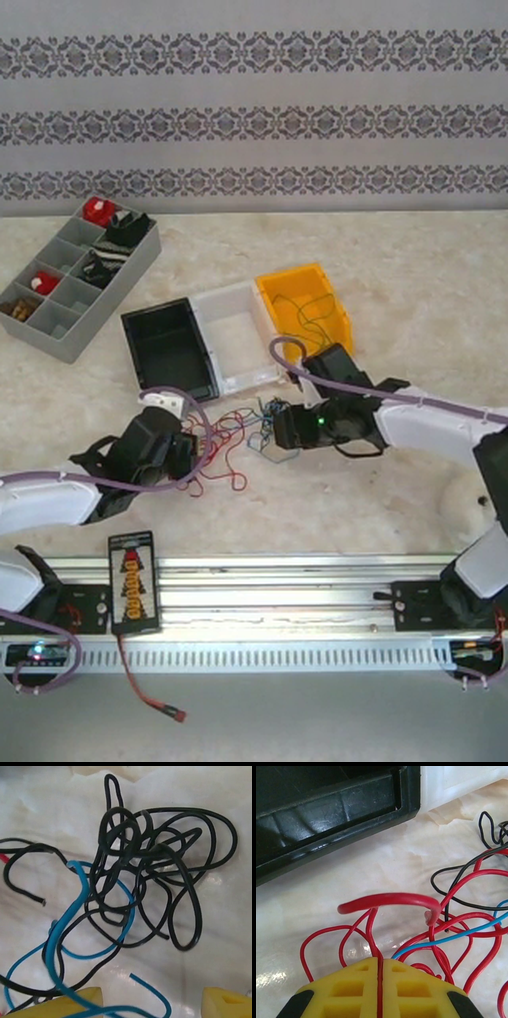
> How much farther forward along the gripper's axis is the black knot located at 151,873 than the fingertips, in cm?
3.4 centimeters
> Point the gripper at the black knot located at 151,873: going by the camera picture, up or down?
Up
